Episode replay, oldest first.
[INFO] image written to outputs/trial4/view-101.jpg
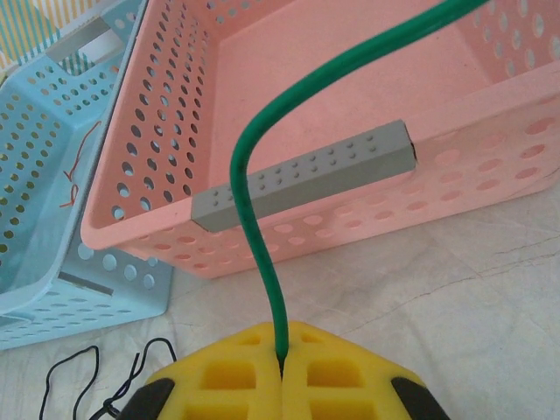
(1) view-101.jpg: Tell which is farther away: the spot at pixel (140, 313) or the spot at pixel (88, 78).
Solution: The spot at pixel (88, 78), I'd say.
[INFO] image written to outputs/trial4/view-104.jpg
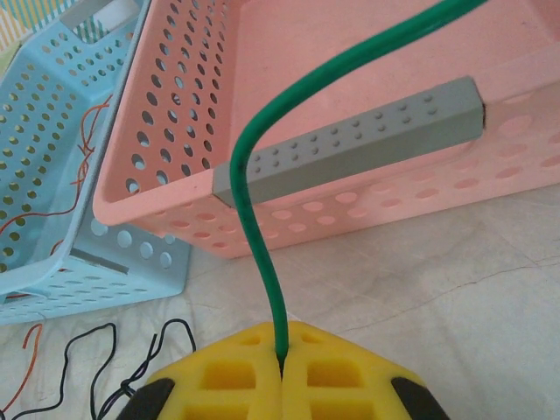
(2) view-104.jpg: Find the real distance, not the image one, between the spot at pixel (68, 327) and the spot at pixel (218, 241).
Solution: Roughly 16.2 cm.
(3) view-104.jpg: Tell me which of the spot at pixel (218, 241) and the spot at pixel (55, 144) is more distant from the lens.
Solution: The spot at pixel (55, 144), by depth.
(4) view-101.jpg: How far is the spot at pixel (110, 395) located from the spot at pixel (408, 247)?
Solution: 19.6 cm
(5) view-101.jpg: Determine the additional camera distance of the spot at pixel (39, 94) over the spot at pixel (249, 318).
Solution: Looks like 19.4 cm.
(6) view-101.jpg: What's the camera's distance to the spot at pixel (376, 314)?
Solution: It's roughly 16.1 cm from the lens.
